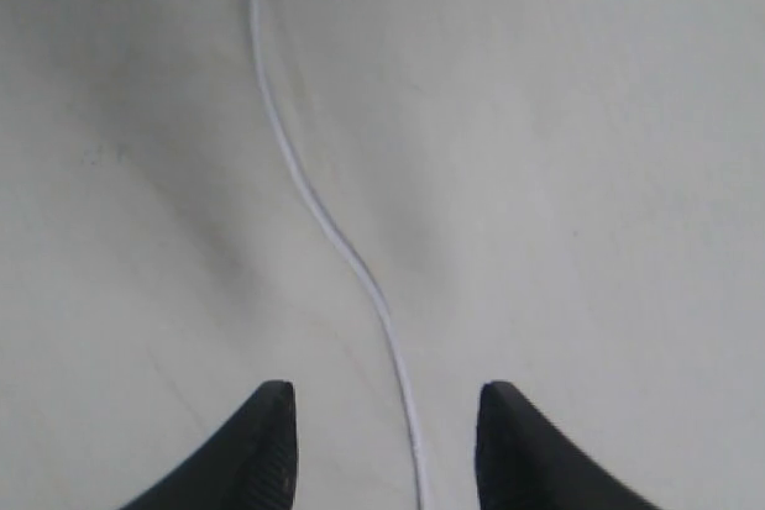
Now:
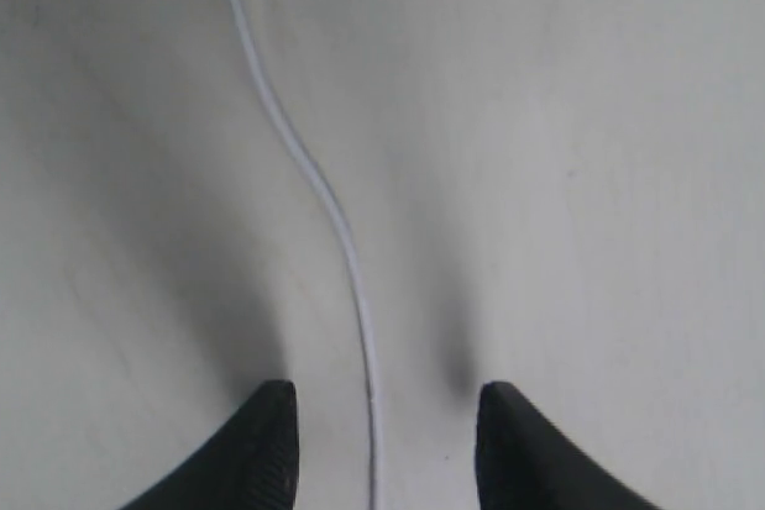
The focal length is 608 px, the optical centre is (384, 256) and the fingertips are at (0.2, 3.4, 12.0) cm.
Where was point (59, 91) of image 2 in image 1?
[143, 207]
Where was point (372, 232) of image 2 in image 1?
[403, 298]
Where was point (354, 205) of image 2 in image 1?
[385, 276]
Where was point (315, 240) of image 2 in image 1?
[355, 309]
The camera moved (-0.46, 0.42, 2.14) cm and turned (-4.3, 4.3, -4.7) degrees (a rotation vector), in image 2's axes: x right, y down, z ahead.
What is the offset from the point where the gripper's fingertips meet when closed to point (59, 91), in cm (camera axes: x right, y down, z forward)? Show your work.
Same point in image 1: (143, 207)
Lens distortion: small
Without the rotation = (143, 207) rotated by (4.3, -4.3, 4.7) degrees = (93, 136)
Shift in y = 136 - 91 = 45 px
Pixels from centre = 136 - 256 = -120 px
Depth = (focal length * move down - pixels from centre * move ahead) / shift = (608 * 0.42 - (-120) * 2.14) / 45 = (255.36 - (-256.8)) / 45 = 512.16 / 45 = 11.4 cm
Right of the camera = (x - centre x) * depth / focal length = (59 - 384) * 11.4 / 608 = -6.1 cm
Down from the camera = (y - centre y) * depth / focal length = (91 - 256) * 11.4 / 608 = -3.1 cm
From the fingertips = (right, down, depth) - fingertips = (-6.1, -3.1, 11.4) - (0.2, 3.4, 12.0) = (-6.3, -6.5, -0.6) cm
Between the fingers? no
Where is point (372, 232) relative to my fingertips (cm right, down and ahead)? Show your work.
Same point in image 1: (403, 298)
Lens distortion: small
Without the rotation = (403, 298) rotated by (4.3, -4.3, 4.7) degrees = (356, 252)
Shift in y = 252 - 232 = 20 px
Pixels from centre = 252 - 256 = -4 px
Depth = (focal length * move down - pixels from centre * move ahead) / shift = (608 * 0.42 - (-4) * 2.14) / 20 = (255.36 - (-8.56)) / 20 = 263.92 / 20 = 13.2 cm
Right of the camera = (x - centre x) * depth / focal length = (372 - 384) * 13.2 / 608 = -0.3 cm
Down from the camera = (y - centre y) * depth / focal length = (232 - 256) * 13.2 / 608 = -0.5 cm
From the fingertips = (right, down, depth) - fingertips = (-0.3, -0.5, 13.2) - (0.2, 3.4, 12.0) = (-0.5, -3.9, 1.2) cm
Between the fingers? no
